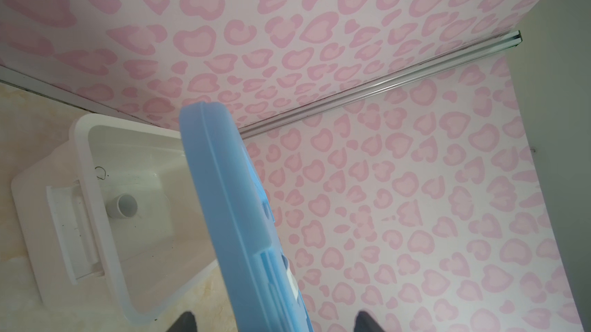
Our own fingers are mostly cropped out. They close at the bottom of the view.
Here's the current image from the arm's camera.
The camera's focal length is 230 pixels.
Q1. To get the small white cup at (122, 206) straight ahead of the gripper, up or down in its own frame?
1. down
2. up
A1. 1

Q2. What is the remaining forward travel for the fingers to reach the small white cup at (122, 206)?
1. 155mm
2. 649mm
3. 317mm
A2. 3

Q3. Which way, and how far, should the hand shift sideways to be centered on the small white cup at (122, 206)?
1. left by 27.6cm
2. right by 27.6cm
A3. 1

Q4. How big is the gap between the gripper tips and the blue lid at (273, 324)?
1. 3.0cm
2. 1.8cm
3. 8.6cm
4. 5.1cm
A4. 2

